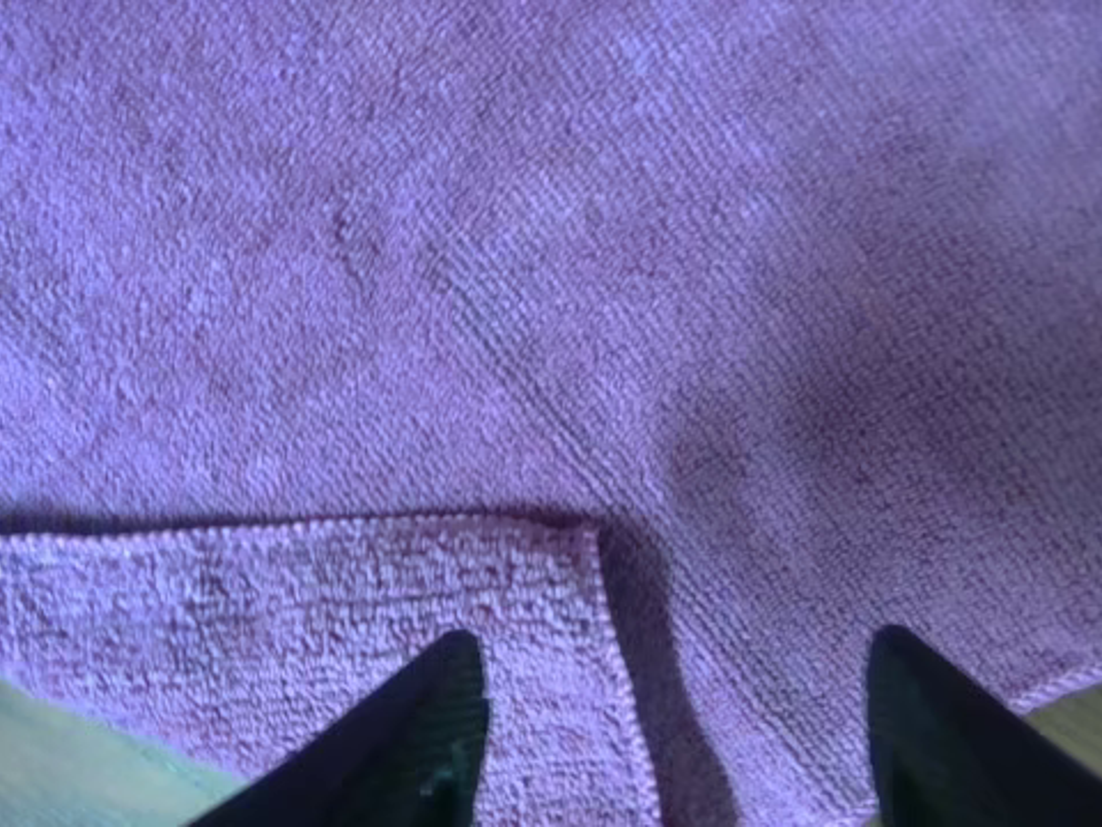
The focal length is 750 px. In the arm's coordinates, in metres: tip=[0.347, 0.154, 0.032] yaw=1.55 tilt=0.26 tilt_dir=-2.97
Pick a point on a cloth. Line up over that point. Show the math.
Cloth: pixel (880, 295)
Where the gripper would land: (678, 558)
Error right in the image ≈ 0.034 m
Error up in the image ≈ 0.048 m
Image right, in the arm's axes = (cos(yaw), sin(yaw)) = (cos(1.55), sin(1.55)) = (0.021, 1.000)
Image up, in the arm's axes = (-sin(yaw), cos(yaw)) = (-1.000, 0.021)
Move = error right × image right + error up × image up = 0.034 × (0.021, 1.000) + 0.048 × (-1.000, 0.021) = (-0.047, 0.035) m
Goal = tip + move = (0.347, 0.154) + (-0.047, 0.035) = (0.300, 0.189) m
Distance to move = √((-0.047)² + 0.035²) = 0.059 m
Already lined up (within 0.02 m)? 0.059 ≥ 0.02, so no
